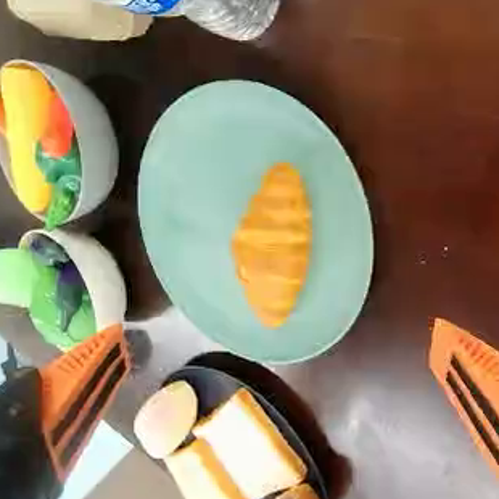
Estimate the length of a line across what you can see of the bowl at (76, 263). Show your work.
Physical size ≈ 12.3 cm
Opposite edges: (46, 231), (124, 312)
Size in the image = √((124 − 46)² + (312 − 231)²) = 112 px
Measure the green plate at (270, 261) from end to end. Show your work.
Physical size ≈ 24.6 cm
Opposite edges: (202, 88), (309, 357)
Size in the image = √((309 − 202)² + (357 − 88)²) = 289 px
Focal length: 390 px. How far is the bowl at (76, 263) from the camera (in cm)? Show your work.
Depth = focal length × physical size / size in the image = 390 × 12.3 / 112 = 42.8 cm
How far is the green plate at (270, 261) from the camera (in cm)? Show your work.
Depth = focal length × physical size / size in the image = 390 × 24.6 / 289 = 33.2 cm
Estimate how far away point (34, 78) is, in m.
0.364
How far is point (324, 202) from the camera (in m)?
0.298
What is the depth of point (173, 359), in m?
0.482
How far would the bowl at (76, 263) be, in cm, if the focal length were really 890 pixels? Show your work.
Depth = focal length × physical size / size in the image = 890 × 12.3 / 112 = 97.7 cm
